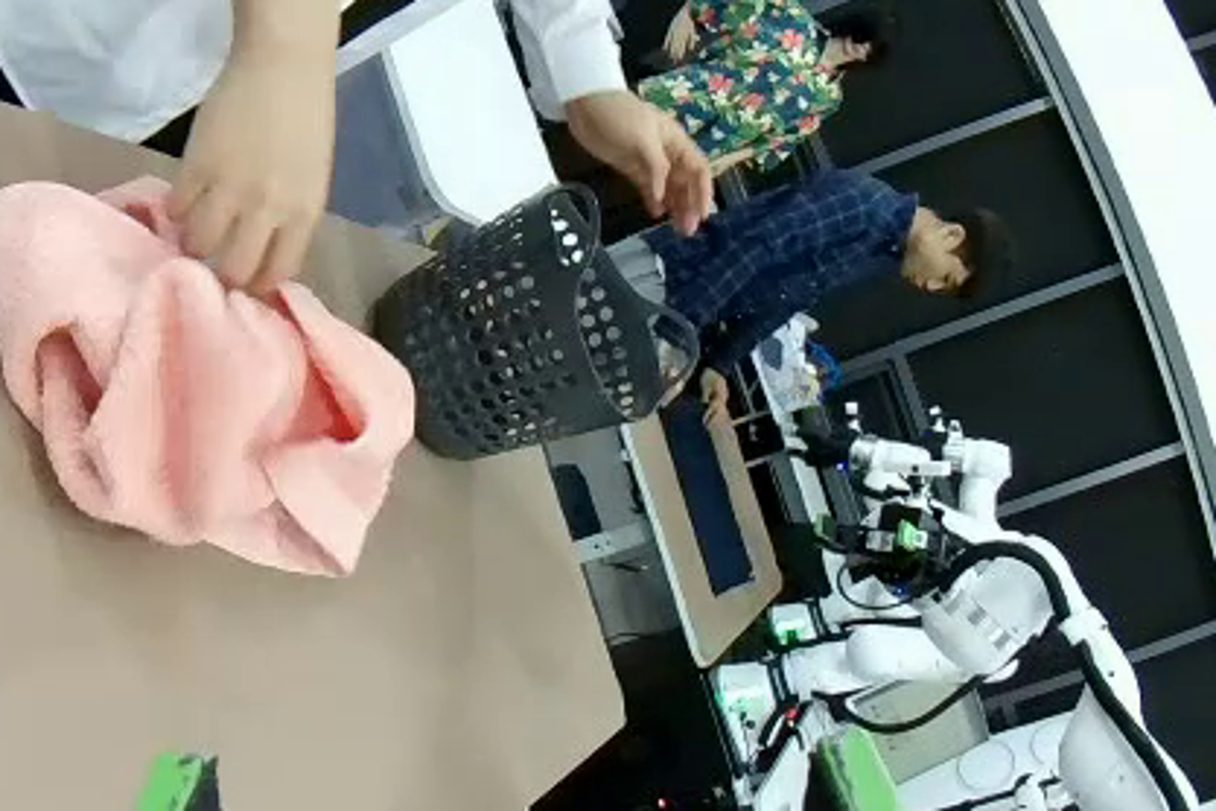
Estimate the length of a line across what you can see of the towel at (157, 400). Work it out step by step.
Physical size ≈ 15.1 cm
Edge pixels: (79, 508), (238, 292)
Size in the image = sqrt((238 - 79)^2 + (508 - 292)^2) = 268 px
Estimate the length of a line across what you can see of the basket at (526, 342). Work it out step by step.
Physical size ≈ 20.7 cm
Edge pixels: (469, 234), (584, 431)
Size in the image = sqrt((584 - 469)^2 + (431 - 234)^2) = 228 px
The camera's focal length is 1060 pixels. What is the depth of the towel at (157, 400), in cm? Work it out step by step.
Depth = focal length * physical size / size in the image = 1060 * 15.1 / 268 = 59.7 cm
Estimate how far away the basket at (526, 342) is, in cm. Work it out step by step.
Depth = focal length * physical size / size in the image = 1060 * 20.7 / 228 = 96.2 cm
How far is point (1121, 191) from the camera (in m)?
4.110
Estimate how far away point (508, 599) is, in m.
1.068
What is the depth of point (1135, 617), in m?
4.364
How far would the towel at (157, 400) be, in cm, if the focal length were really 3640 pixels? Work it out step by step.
Depth = focal length * physical size / size in the image = 3640 * 15.1 / 268 = 205.1 cm
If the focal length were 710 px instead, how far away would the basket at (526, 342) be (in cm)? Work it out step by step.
Depth = focal length * physical size / size in the image = 710 * 20.7 / 228 = 64.5 cm
